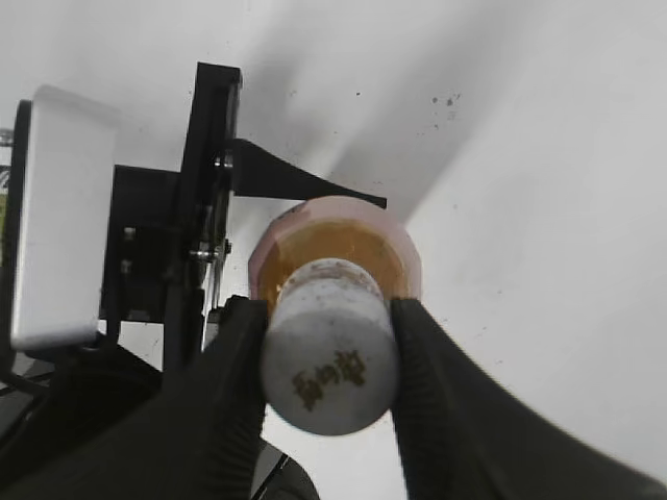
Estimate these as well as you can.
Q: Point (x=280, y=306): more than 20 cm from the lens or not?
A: No
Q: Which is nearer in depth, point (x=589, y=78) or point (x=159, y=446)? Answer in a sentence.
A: Of point (x=589, y=78) and point (x=159, y=446), the camera is closer to point (x=159, y=446).
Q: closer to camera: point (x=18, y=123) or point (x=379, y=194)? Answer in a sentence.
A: Looking at point (x=18, y=123) and point (x=379, y=194), what sits nearer the lens is point (x=18, y=123).
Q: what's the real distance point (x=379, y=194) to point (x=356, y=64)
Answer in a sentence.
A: A string stretched from point (x=379, y=194) to point (x=356, y=64) would measure 8.5 cm.
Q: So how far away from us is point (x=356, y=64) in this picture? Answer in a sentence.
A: Seen from the camera, point (x=356, y=64) lies at a depth of 33.0 cm.
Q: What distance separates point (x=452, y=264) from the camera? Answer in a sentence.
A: Seen from the camera, point (x=452, y=264) lies at a depth of 34.5 cm.
